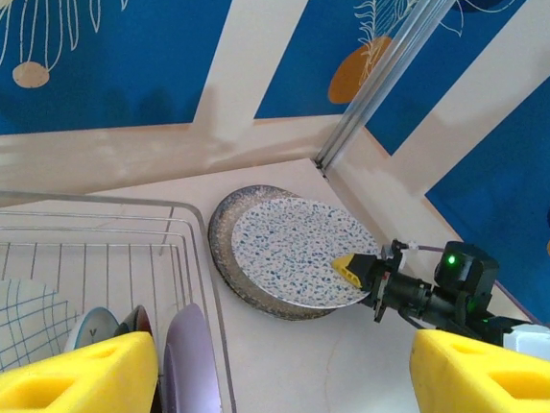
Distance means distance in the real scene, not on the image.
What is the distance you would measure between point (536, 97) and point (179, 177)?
625 millimetres

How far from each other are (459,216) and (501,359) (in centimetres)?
73.1

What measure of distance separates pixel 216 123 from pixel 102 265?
298mm

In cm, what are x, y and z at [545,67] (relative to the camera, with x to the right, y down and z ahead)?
(42.3, -21.7, 58.3)

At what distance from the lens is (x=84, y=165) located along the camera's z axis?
1.891 feet

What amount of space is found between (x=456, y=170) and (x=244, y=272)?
45.4 centimetres

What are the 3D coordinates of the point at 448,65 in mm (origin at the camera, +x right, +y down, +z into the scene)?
(321, -260, 692)

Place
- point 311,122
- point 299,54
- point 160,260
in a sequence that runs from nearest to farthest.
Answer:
1. point 160,260
2. point 299,54
3. point 311,122

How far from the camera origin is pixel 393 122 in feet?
2.641

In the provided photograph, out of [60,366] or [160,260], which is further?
[160,260]

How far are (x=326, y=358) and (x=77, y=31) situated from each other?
1.835 feet

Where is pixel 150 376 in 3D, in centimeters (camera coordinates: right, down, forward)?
(-3.0, 4.1, 9.1)

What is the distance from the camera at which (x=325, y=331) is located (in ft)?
2.054

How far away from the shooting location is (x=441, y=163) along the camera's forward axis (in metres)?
0.741

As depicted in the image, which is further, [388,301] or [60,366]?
[388,301]

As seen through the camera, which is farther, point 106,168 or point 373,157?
point 373,157

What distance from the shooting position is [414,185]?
0.796 meters

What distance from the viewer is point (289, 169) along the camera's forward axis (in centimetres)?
86.0

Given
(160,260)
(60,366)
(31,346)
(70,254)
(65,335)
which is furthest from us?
(160,260)

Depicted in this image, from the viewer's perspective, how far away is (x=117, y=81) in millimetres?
492

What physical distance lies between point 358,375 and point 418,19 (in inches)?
25.01

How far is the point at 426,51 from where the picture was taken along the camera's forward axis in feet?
2.359

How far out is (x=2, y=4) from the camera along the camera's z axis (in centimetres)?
36.2
